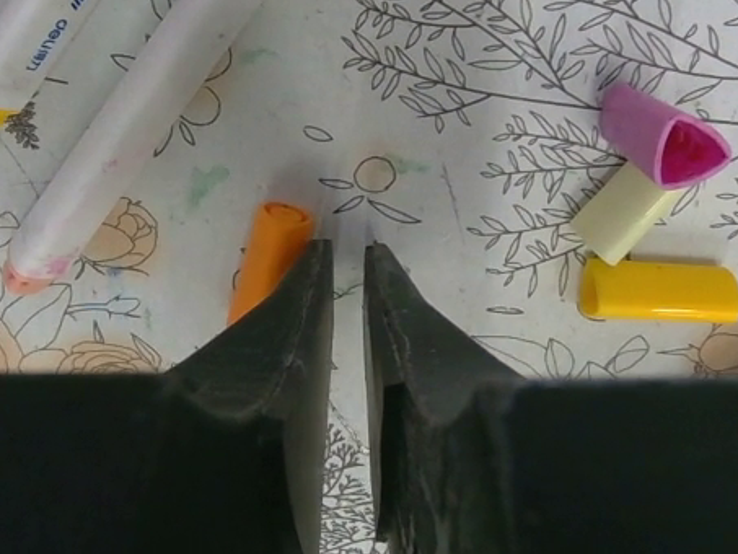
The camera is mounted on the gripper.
Based on the image, is the pink cap located at 673,145 less than 3 cm across? True or false? -> True.
In which direction, left or right, would the pale yellow cap located at 631,206 need to slide to be horizontally centred in this wrist-camera image? -> Left.
To put the pink cap located at 673,145 where the orange cap located at 281,235 is, should it go right or left in the photo? -> Left.
In the camera image, is the orange cap located at 281,235 up or down from the pink cap located at 673,145? -> Down.
